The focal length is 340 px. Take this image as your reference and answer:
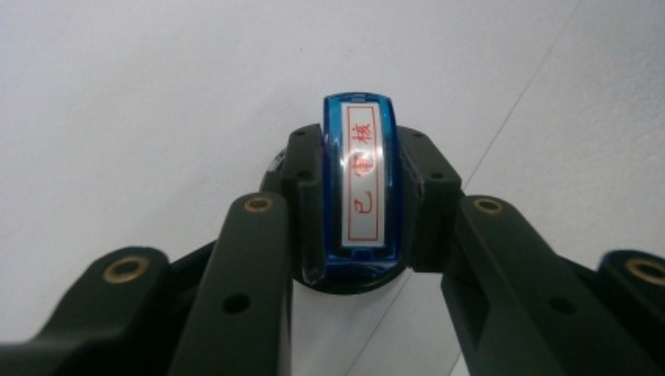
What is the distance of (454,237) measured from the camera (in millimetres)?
84

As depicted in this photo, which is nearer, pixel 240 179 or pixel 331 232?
pixel 331 232

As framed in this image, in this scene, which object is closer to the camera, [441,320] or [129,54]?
[441,320]

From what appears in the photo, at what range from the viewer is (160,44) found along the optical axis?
16.4cm

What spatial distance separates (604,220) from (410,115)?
0.107 m

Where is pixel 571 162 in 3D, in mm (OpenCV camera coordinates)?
(123, -13, 171)

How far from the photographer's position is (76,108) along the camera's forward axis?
0.490 feet

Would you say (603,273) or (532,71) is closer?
(603,273)

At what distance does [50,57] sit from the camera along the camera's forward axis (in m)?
0.156

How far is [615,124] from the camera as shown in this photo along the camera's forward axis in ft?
0.598

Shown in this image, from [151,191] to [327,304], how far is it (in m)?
0.087

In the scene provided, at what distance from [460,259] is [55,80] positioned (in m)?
0.183

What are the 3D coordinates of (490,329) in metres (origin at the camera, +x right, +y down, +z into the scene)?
(0.030, 0.027, 0.064)

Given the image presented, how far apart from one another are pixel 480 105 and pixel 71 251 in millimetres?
196

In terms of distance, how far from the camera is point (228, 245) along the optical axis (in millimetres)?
66

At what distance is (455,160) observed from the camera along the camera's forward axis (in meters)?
0.163

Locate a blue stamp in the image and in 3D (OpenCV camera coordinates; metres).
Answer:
(358, 184), at (0.008, -0.001, 0.099)

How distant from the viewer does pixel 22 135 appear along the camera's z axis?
0.143m
